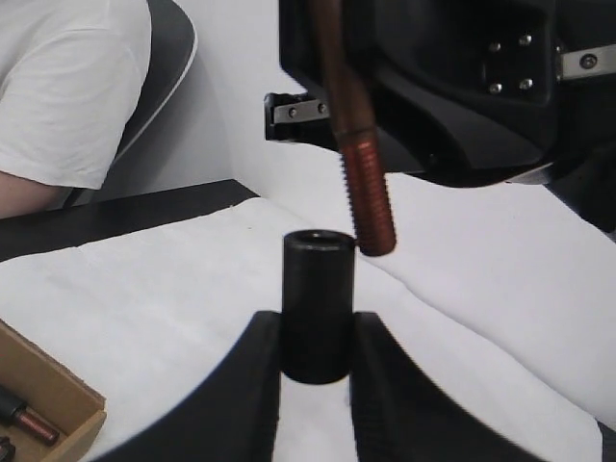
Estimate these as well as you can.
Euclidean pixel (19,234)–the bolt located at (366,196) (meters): 0.496
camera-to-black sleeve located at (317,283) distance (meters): 0.106
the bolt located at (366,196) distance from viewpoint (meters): 0.103
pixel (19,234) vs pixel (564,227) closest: pixel (19,234)
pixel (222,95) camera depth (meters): 0.810
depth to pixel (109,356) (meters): 0.401
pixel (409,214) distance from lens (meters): 0.726
